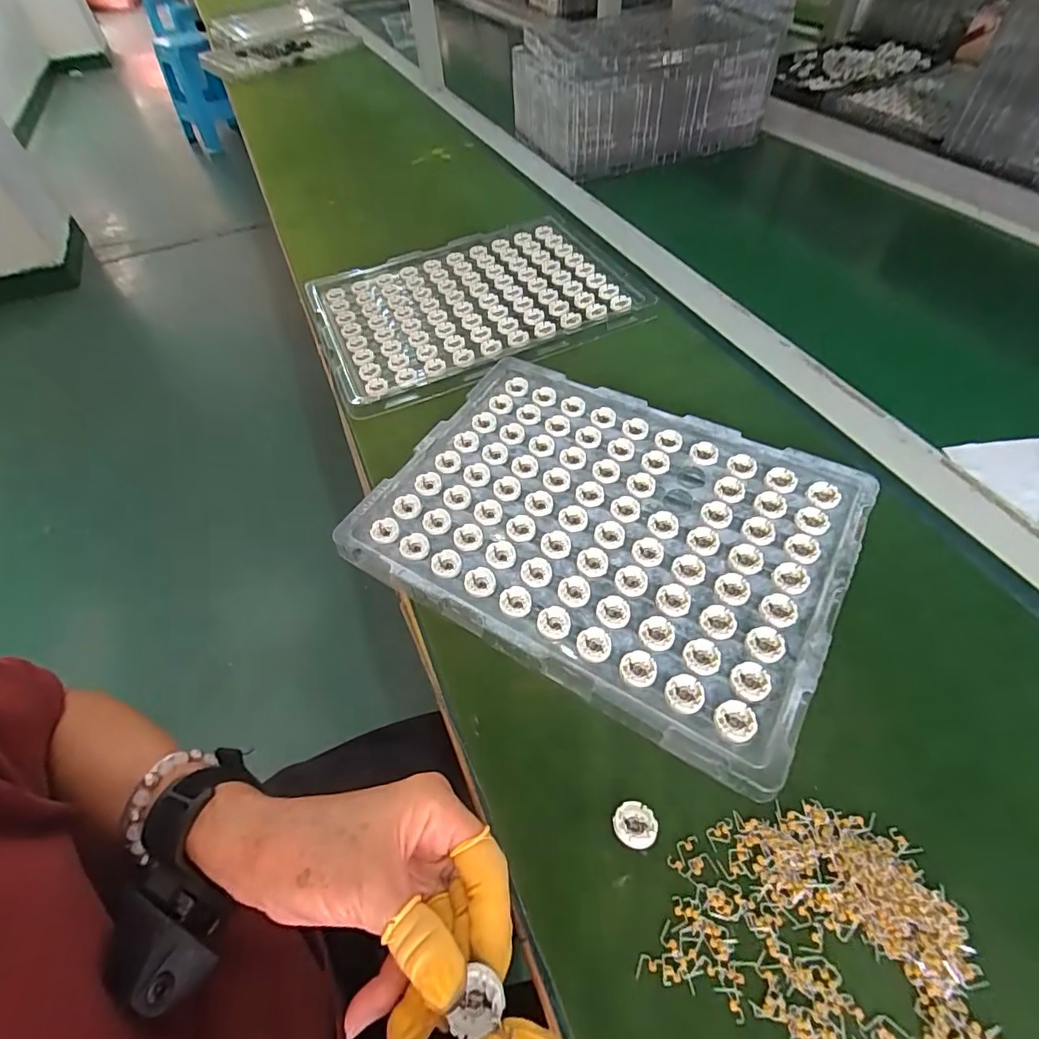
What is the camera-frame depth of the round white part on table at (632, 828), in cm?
28.2
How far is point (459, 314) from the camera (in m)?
0.587
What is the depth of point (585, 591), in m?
0.391
